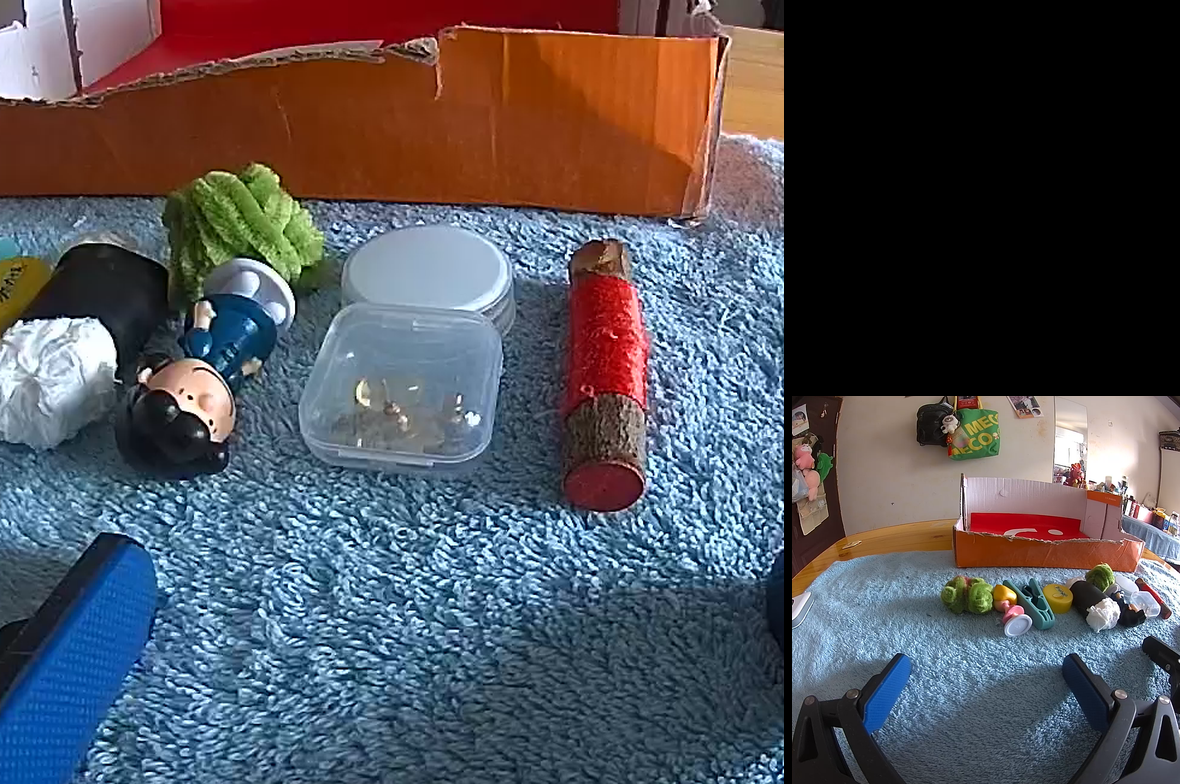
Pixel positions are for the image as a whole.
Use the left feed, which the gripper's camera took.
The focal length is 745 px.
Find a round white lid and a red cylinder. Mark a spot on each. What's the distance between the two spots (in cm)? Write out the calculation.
Round white lid: pixel (426, 281), depth ≈ 16.0 cm
Red cylinder: pixel (601, 375), depth ≈ 13.1 cm
Difference in the image plane ≈ 3.8 cm
Depth difference = 16.0 − 13.1 = 2.9 cm
Distance = √(difference in the image plane² + depth difference²) = √(3.8² + 2.9²) = 4.8 cm
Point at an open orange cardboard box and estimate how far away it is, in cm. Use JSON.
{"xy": [320, 142], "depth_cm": 19.4}
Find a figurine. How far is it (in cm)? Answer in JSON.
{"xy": [192, 387], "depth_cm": 12.3}
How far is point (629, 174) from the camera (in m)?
0.195
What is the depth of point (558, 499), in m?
0.125
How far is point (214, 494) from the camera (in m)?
0.124
